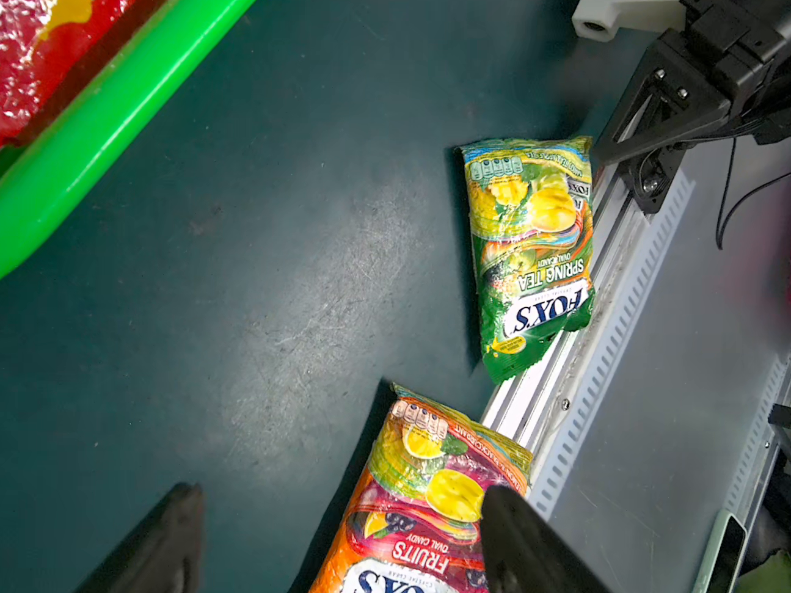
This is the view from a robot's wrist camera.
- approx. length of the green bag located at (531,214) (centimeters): 15.2
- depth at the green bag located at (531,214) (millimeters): 304
